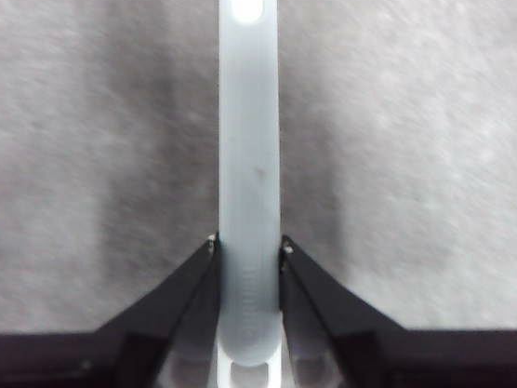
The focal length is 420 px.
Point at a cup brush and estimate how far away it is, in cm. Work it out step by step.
Position in the image: (249, 175)
Endpoints: (218, 164), (279, 164)
Size in the image = 279 − 218 = 61 px
True size ≈ 1.7 cm
Depth = focal length × true size ÷ size in the image = 420 × 1.7 ÷ 61 = 11.7 cm
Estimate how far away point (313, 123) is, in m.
0.181
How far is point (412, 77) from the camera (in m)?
0.195
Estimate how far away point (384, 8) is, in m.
0.201
